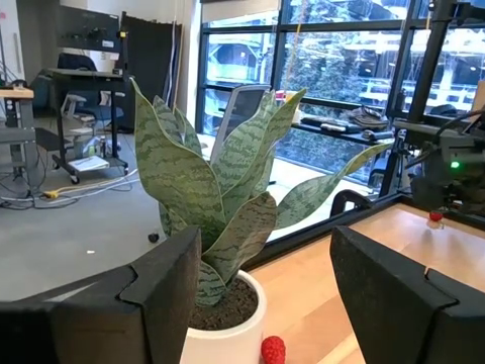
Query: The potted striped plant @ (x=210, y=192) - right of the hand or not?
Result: no
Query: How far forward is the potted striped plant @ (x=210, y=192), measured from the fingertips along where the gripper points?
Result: About 9.0 cm, forward only.
